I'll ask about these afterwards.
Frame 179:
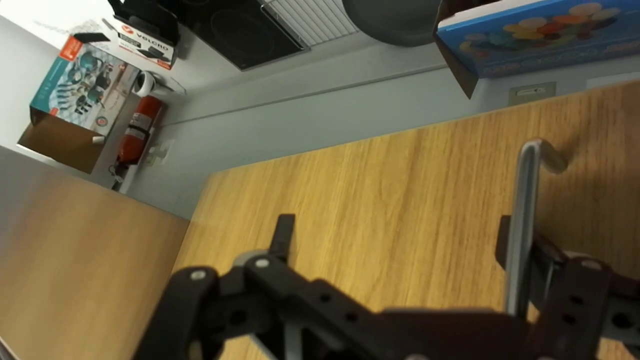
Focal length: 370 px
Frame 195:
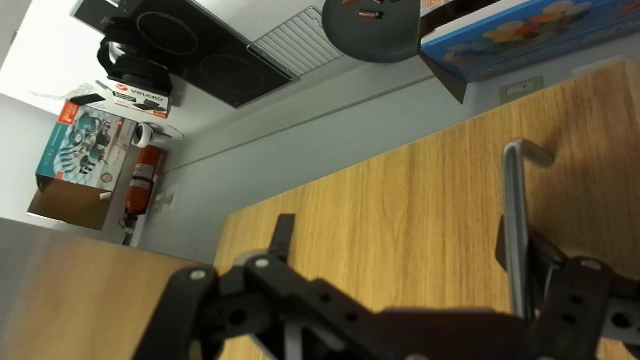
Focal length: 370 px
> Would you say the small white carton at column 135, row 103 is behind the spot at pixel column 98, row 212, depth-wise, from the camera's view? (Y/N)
N
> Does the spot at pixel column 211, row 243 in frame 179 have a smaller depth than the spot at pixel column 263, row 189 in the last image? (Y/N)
Y
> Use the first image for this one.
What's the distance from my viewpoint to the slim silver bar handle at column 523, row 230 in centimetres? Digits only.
13.7
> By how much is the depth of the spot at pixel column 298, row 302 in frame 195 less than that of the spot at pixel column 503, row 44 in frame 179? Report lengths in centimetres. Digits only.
47.7
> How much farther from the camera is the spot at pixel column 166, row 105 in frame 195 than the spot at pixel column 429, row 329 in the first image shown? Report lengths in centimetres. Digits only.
110.9
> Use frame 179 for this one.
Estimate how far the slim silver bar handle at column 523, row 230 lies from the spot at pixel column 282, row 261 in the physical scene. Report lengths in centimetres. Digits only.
9.0
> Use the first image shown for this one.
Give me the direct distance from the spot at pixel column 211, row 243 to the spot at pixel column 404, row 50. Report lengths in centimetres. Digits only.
68.6
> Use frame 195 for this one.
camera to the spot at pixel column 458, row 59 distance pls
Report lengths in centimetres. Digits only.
61.7
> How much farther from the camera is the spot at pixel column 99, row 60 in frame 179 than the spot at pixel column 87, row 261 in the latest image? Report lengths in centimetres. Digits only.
104.5
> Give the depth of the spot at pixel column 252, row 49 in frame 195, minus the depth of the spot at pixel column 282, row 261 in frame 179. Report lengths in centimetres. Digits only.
88.2
